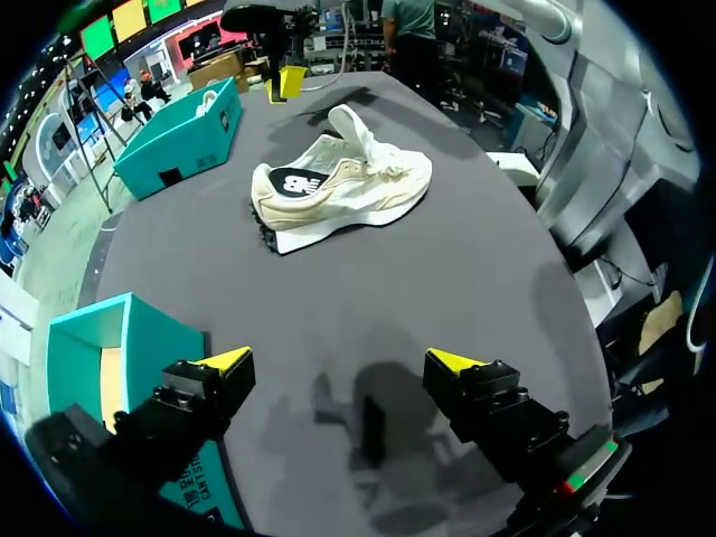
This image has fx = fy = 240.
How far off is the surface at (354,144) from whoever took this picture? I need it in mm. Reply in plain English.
It's roughly 291 millimeters from the lens.

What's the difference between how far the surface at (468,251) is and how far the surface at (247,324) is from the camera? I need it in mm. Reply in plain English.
Depth difference is 43 millimeters.

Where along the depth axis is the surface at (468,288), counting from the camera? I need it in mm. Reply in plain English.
The surface at (468,288) sits about 295 millimeters away.

